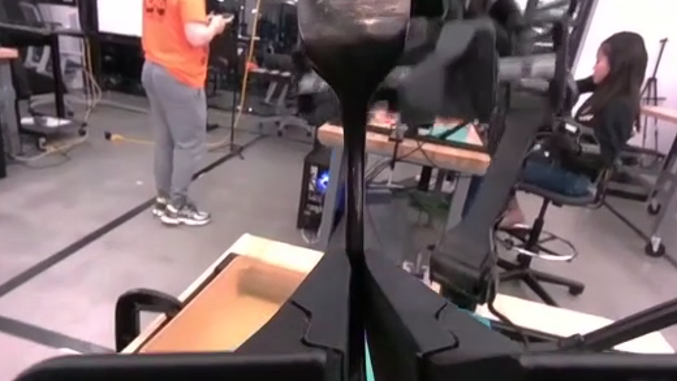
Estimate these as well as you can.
the point at <151, 316> distance to camera = 0.58 meters
distance between the point at <20, 200> and the point at <65, 255> = 0.82 meters
the point at <343, 311> z distance from camera = 0.07 meters
the point at <20, 200> camera distance = 2.57 meters
